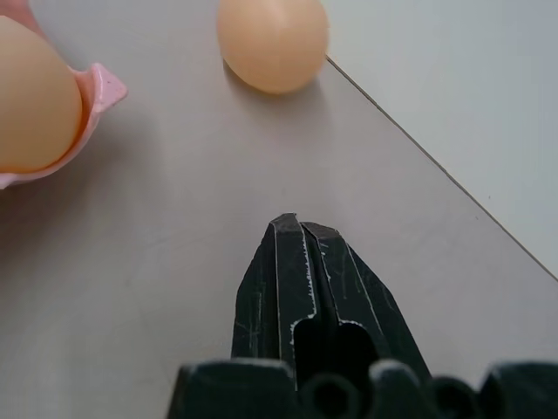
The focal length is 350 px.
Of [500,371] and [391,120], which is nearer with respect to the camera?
[500,371]

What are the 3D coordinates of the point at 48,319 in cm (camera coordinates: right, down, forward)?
(-6.4, 3.1, 9.6)

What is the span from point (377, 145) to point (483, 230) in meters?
0.061

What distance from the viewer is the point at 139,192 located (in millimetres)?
117

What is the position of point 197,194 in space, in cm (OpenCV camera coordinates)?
(-2.8, -0.5, 12.3)

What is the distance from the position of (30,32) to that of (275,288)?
0.329ft

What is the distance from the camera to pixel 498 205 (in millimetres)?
162

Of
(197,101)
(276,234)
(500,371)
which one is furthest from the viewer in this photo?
(197,101)

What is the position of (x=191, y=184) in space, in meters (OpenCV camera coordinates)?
(-0.030, -0.009, 0.124)

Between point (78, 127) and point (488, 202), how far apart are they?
172mm

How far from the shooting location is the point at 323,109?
0.159m

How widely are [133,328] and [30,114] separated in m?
0.065

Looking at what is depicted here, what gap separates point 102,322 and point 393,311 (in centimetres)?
8.2

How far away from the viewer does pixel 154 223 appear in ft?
0.376

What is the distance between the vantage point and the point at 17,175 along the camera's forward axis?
8.9 centimetres

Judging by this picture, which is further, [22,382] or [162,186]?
[162,186]

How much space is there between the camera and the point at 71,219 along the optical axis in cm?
10.8

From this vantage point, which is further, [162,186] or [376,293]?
[162,186]

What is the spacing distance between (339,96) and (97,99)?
4.20 inches

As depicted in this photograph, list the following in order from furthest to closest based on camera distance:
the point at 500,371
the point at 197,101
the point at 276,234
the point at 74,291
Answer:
the point at 197,101 > the point at 74,291 > the point at 276,234 > the point at 500,371

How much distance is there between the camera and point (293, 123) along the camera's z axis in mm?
150

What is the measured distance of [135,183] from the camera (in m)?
0.118

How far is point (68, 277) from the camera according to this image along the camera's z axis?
0.102m
